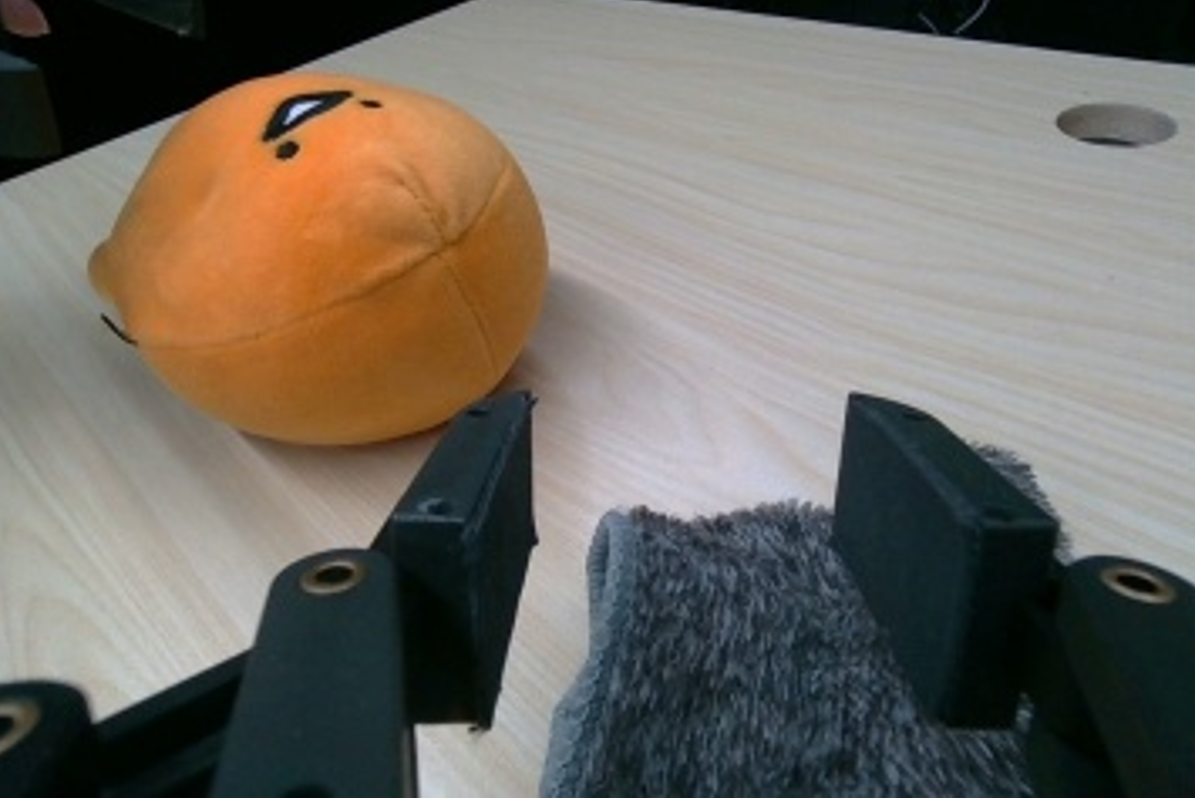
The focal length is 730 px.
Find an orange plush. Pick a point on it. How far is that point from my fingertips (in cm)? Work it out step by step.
Where the fingertips would meet: at (673, 436), depth ≈ 11.2 cm
Orange plush: at (321, 254), depth ≈ 18.3 cm
Forward = object depth - fingertip depth = 18.3 - 11.2 = 7.1 cm
Right of the fingertips ≈ -8.2 cm
Down from the fingertips ≈ -4.1 cm
Straight-line distance = √(forward² + right² + down²) = √(7.1² + (-8.2)² + (-4.1)²) = 11.6 cm
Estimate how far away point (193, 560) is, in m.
0.221
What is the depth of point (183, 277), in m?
0.190
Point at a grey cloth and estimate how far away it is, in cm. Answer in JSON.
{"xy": [738, 698], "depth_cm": 13.9}
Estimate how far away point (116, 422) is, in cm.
27.6
